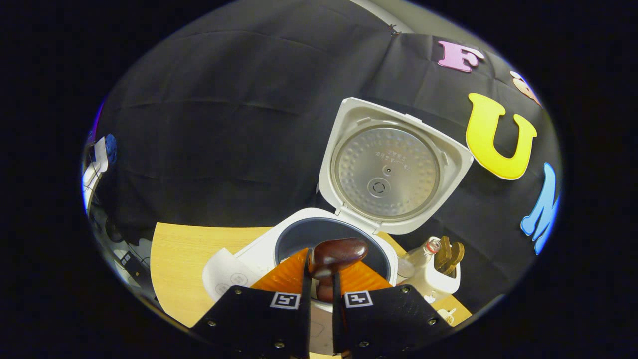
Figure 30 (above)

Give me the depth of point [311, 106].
Close to 0.647 m.
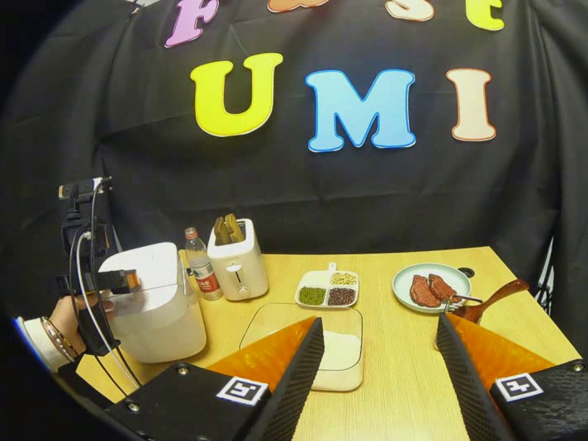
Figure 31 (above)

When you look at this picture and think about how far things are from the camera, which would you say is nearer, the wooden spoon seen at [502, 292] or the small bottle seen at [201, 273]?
The wooden spoon is closer to the camera.
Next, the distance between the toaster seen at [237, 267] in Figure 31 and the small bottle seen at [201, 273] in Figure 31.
approx 0.110 m
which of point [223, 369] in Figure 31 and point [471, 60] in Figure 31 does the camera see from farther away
point [471, 60] in Figure 31
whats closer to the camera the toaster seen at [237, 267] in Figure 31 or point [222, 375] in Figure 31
Point [222, 375] in Figure 31, I think.
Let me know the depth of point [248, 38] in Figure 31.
It's 0.670 m away.
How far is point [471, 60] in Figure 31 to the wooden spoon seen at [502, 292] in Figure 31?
Somewhere around 0.827 m.
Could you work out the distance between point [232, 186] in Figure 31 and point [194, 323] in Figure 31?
approx 0.526 m
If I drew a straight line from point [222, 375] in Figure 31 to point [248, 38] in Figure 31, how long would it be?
Around 0.944 m.
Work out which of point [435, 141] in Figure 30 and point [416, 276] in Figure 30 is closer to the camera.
That's point [435, 141] in Figure 30.
